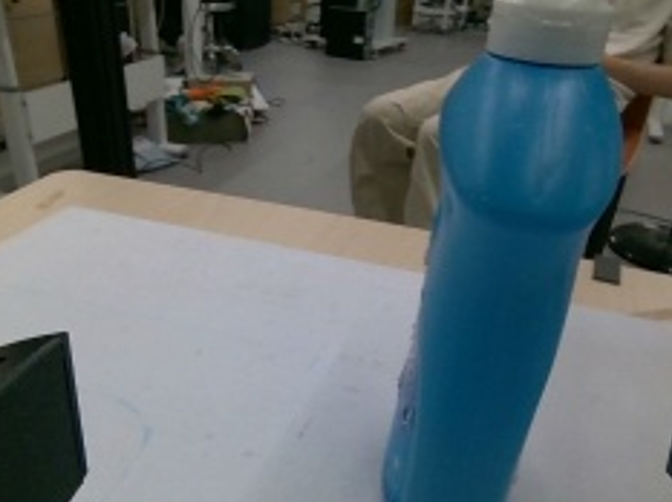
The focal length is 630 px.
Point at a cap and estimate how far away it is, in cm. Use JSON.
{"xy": [546, 30], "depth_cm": 16.3}
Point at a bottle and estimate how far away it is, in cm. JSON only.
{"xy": [529, 125], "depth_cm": 16.0}
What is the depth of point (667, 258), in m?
1.97
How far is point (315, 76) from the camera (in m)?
3.59
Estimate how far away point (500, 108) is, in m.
0.17
